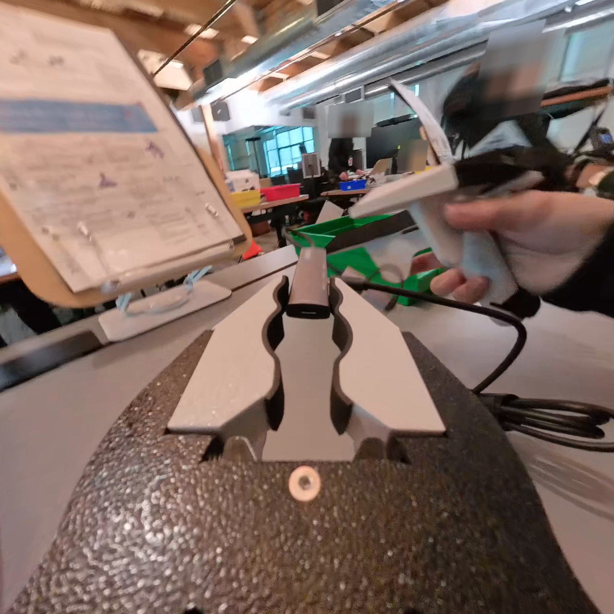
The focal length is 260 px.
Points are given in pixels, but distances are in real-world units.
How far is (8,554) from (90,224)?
0.351m

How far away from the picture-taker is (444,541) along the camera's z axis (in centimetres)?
4.3

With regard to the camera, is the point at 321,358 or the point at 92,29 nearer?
the point at 321,358

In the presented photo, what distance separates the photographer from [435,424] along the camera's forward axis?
0.212 ft

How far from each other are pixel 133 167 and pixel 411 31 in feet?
20.605

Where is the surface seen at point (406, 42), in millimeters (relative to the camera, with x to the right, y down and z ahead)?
(1770, -4693, 4563)

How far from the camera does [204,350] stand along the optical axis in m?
0.086

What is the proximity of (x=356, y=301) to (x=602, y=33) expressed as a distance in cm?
813.7

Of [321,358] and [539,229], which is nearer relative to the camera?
[539,229]

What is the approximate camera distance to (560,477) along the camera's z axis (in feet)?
0.570

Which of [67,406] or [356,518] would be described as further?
[67,406]

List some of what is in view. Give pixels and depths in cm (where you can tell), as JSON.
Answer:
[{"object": "grey table", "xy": [548, 358], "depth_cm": 27.0}, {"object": "slim dark grey adapter", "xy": [308, 286], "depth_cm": 13.2}, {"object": "black cable", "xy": [491, 315]}, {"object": "tilted document stand", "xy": [109, 166], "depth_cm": 39.3}, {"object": "green bin", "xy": [335, 232]}]

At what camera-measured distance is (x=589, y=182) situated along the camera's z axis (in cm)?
83.9

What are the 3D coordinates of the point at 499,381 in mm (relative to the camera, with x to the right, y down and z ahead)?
(188, 73, 252)

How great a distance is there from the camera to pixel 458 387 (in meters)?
0.074

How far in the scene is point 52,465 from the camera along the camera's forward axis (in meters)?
0.229

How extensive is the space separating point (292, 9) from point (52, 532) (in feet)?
20.116

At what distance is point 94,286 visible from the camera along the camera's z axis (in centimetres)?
33.8
